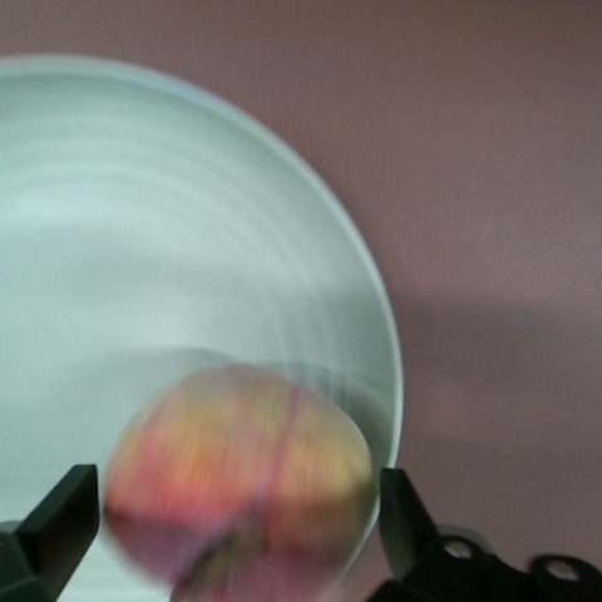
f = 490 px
- fingertip distance (the peach) (m): 0.04
